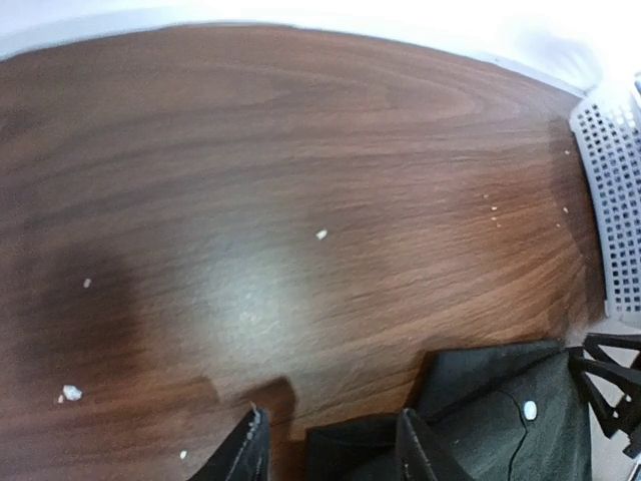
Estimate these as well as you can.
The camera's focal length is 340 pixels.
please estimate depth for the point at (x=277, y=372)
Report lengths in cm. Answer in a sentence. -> In this image, the depth of the point at (x=277, y=372) is roughly 14.5 cm.
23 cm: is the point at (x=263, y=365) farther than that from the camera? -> no
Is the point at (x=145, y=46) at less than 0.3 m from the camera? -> yes
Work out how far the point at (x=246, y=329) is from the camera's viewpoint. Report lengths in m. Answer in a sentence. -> The estimated depth of the point at (x=246, y=329) from the camera is 0.143 m.
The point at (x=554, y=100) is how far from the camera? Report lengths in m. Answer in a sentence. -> The depth of the point at (x=554, y=100) is 0.336 m.
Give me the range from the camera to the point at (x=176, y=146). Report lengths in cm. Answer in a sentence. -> The point at (x=176, y=146) lies at roughly 14.1 cm from the camera.
